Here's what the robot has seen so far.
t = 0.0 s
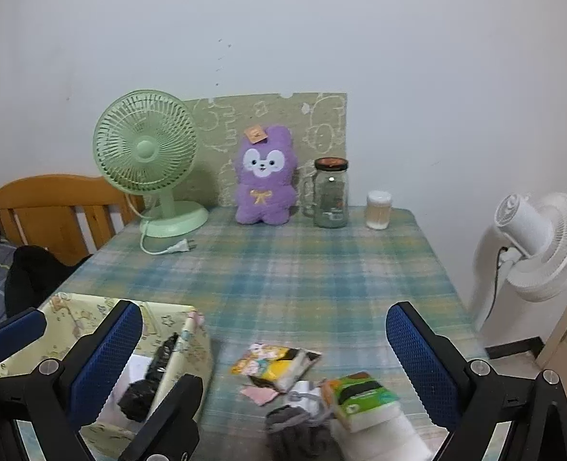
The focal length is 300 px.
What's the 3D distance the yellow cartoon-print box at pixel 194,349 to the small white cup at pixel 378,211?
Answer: 0.478 m
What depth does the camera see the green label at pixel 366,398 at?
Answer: 0.231 m
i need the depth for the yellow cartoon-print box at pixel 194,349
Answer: 0.259 m
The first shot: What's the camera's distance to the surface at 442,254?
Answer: 0.775 m
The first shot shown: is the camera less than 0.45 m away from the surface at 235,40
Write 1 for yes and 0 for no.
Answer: 0
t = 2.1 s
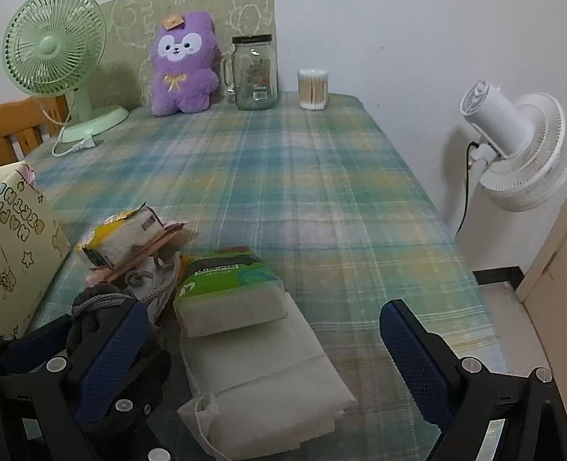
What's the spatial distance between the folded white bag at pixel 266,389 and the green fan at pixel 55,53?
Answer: 0.574 m
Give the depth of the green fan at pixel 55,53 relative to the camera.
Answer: 0.324 m
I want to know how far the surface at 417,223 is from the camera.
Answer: 0.252 m
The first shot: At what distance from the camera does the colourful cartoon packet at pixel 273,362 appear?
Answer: 0.280 m
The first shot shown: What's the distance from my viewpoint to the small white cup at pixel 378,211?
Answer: 0.608 m
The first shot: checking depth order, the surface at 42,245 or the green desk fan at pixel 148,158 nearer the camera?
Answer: The green desk fan at pixel 148,158
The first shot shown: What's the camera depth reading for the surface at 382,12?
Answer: 0.511 m
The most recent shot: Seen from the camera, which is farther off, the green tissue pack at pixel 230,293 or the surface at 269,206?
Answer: The surface at 269,206
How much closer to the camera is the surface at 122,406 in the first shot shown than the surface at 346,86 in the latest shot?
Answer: 0.371 m
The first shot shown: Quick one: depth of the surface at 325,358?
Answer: 0.333 m
